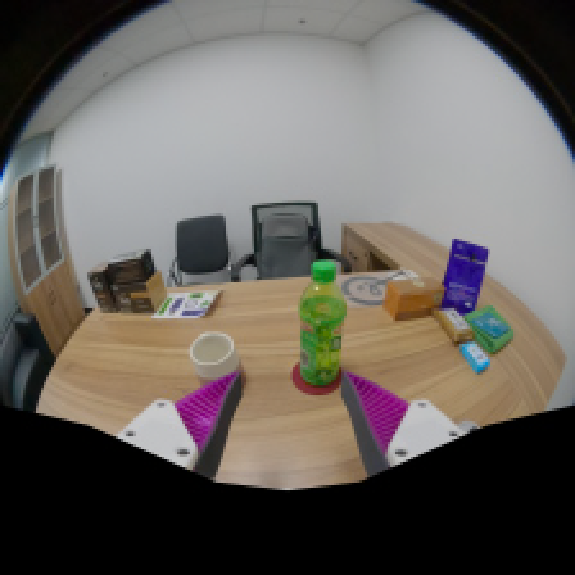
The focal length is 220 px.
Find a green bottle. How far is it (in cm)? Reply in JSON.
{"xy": [322, 327], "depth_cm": 28.7}
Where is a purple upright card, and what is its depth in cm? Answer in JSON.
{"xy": [463, 273], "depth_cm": 44.8}
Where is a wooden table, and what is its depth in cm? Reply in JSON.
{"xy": [155, 355], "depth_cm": 40.0}
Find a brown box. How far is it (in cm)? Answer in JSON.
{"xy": [411, 301], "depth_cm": 45.9}
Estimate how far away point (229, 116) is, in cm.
122.1
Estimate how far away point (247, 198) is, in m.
1.52
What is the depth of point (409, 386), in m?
0.32
